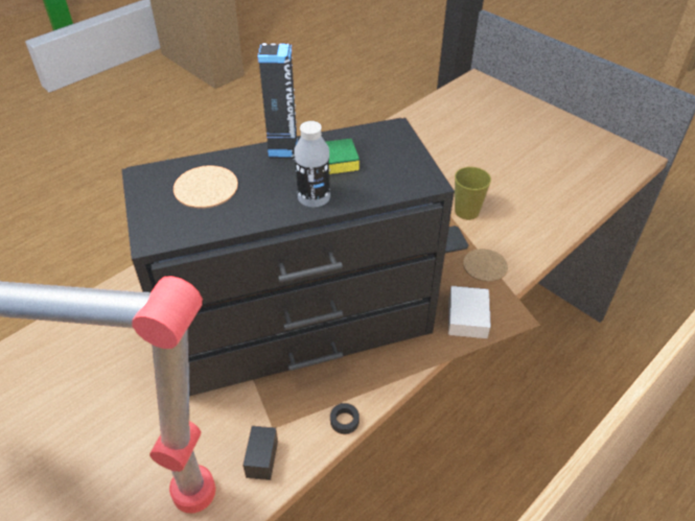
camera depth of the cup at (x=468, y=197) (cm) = 151
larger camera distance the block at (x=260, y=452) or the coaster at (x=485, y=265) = coaster
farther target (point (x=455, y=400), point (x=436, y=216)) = point (x=455, y=400)
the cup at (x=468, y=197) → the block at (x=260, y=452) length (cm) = 75
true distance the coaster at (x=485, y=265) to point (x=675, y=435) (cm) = 97
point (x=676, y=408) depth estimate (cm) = 201
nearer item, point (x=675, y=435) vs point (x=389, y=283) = point (x=389, y=283)
